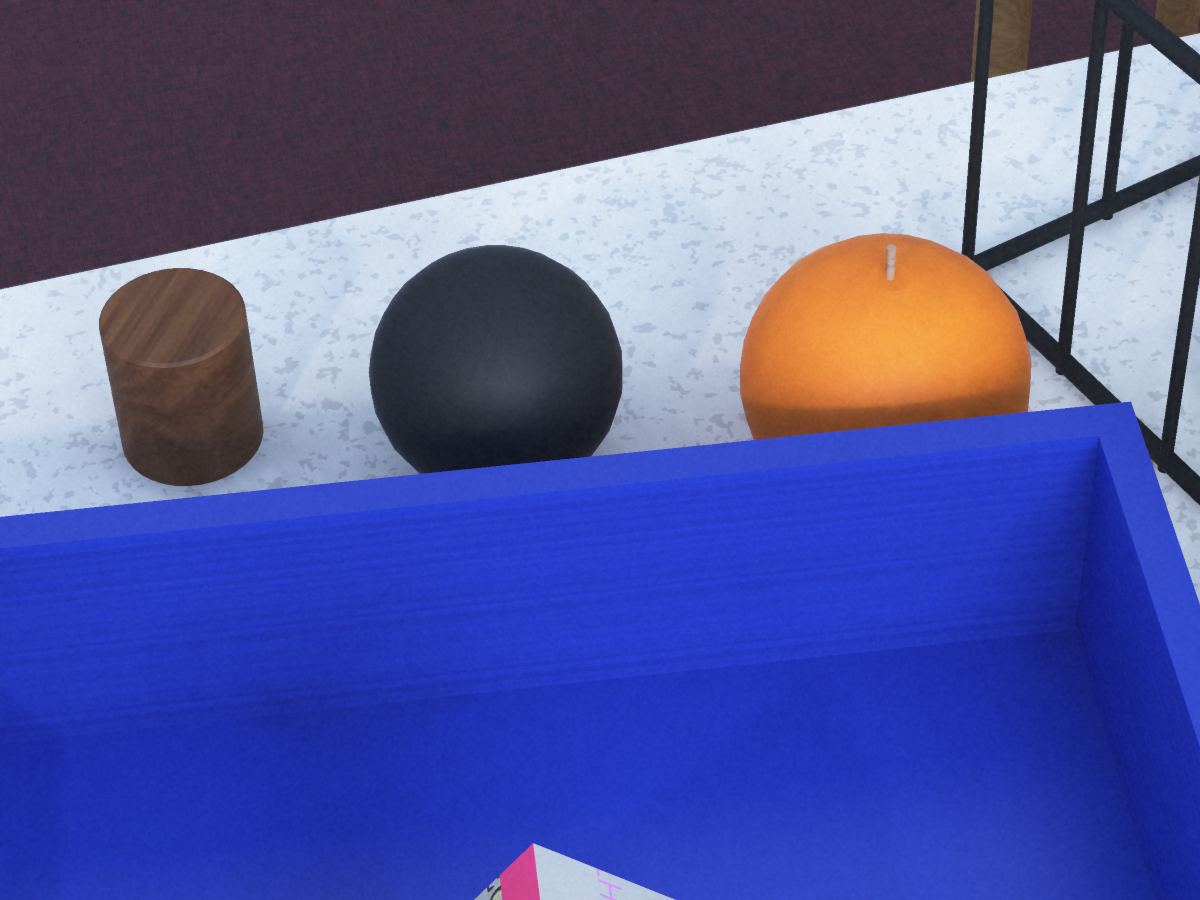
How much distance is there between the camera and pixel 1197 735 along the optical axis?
2.250 ft

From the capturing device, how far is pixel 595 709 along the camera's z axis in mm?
790

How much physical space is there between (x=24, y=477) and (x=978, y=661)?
0.271 metres

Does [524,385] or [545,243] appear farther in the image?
[545,243]

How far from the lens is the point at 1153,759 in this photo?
730mm

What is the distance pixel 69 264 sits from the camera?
78.83 inches

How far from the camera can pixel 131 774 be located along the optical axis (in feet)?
2.555

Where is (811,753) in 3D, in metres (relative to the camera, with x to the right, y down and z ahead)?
(0.054, 0.077, 0.777)

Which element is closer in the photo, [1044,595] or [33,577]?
[33,577]

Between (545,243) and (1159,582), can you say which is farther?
(545,243)

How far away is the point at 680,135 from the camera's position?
2.077 metres

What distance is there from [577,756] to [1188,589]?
16.3 centimetres

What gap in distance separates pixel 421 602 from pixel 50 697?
9.8cm

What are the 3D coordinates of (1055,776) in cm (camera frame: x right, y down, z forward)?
(11.4, 8.2, 77.0)

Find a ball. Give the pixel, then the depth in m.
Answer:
(495,363), 0.799 m

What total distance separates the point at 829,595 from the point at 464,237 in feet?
0.658

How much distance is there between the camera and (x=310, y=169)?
81.23 inches

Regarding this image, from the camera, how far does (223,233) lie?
202.0cm
